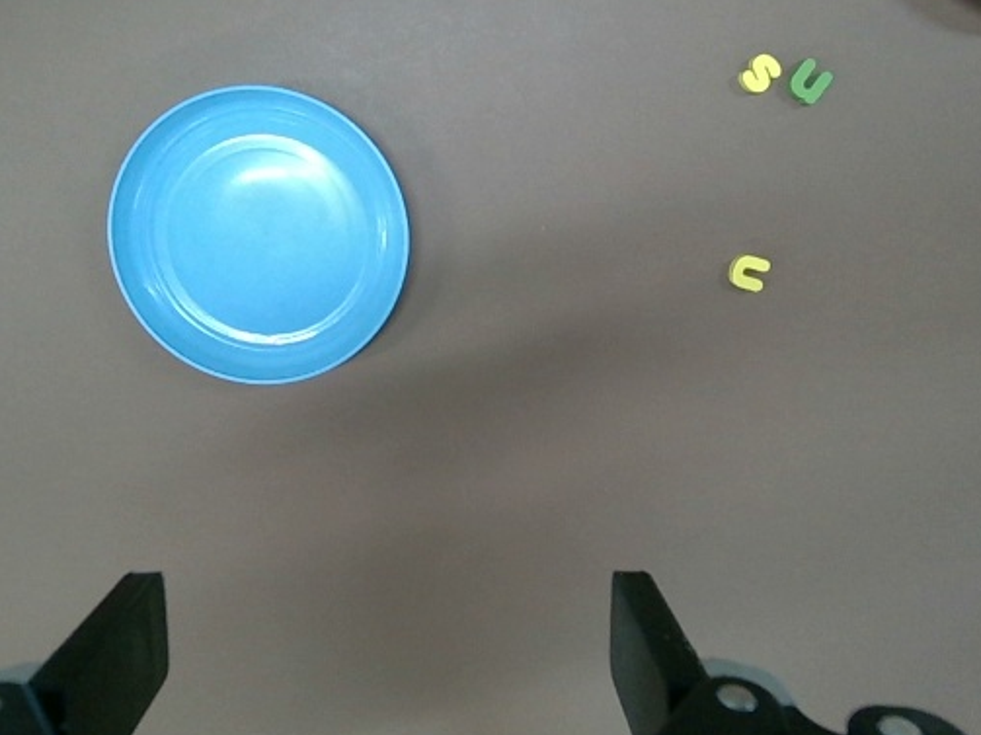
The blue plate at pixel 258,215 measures 19.8 centimeters across.
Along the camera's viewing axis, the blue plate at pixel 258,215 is 51.2 centimeters out.
